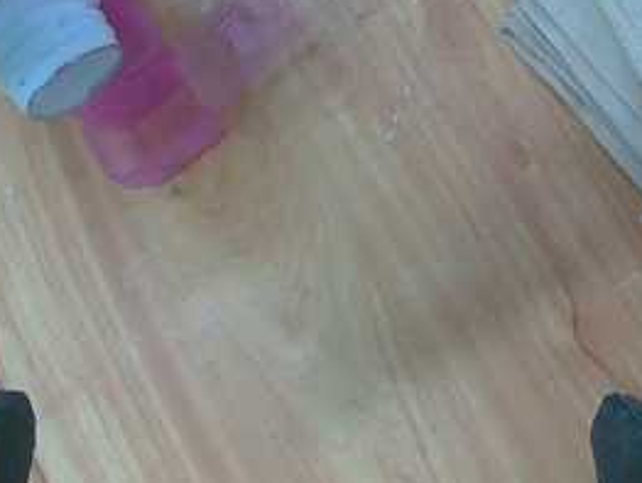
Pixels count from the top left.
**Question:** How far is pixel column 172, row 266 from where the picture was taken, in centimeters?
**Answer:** 32.6 cm.

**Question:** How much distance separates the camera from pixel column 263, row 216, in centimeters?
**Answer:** 31.9 cm.

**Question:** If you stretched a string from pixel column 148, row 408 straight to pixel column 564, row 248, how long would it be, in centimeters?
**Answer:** 14.6 cm.

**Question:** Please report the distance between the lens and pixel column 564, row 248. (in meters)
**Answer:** 0.290 m.

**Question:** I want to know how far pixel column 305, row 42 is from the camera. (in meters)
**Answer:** 0.326 m.

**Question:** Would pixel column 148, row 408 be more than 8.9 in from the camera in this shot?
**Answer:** Yes.

